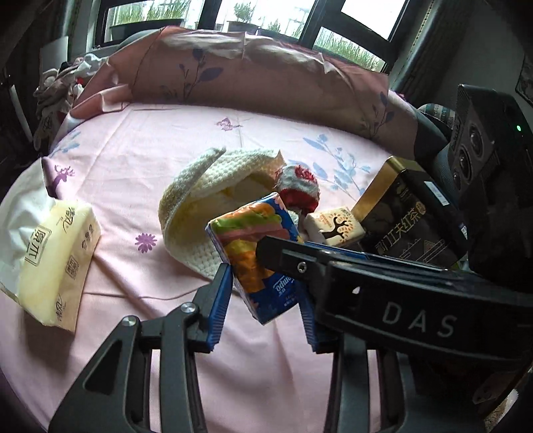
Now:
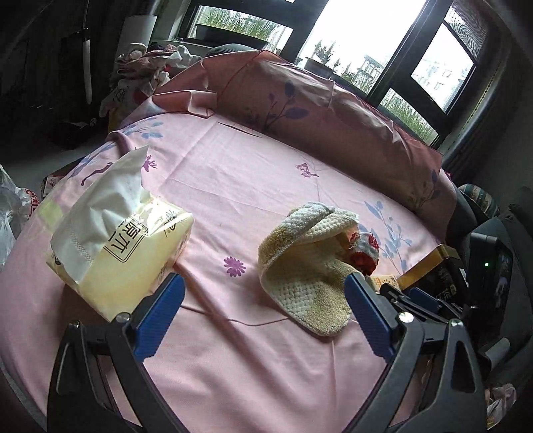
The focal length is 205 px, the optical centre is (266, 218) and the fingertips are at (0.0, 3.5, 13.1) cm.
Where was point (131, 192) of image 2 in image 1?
[38, 205]
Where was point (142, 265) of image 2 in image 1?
[50, 263]
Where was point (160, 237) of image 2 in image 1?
[60, 234]
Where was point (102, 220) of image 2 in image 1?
[20, 237]
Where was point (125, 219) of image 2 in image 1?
[35, 229]
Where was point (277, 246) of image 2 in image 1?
[168, 207]
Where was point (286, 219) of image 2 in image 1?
[175, 176]
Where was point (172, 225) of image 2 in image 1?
[69, 220]
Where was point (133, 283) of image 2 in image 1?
[46, 281]
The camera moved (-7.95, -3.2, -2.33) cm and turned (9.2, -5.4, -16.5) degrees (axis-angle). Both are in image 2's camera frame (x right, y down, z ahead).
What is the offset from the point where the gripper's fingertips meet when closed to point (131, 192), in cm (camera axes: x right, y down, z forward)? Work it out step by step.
Match in image 1: (38, 205)
Lens distortion: too large to triangulate
Depth: about 14.4 cm
Right of the camera: about -11.4 cm
Down from the camera: about -2.2 cm
From the fingertips = (right, down, depth) - fingertips = (-11.4, -2.2, 14.4) - (0.0, 3.5, 13.1) = (-11.4, -5.7, 1.3) cm
Would the fingertips close on that exact spot? no
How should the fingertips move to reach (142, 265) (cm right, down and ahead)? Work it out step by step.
Match in image 1: (50, 263)
Lens distortion: too large to triangulate
Depth: about 12.4 cm
Right of the camera: about -8.9 cm
Down from the camera: about 3.4 cm
From the fingertips = (right, down, depth) - fingertips = (-8.9, 3.4, 12.4) - (0.0, 3.5, 13.1) = (-8.9, -0.1, -0.7) cm
Would the fingertips close on that exact spot? no
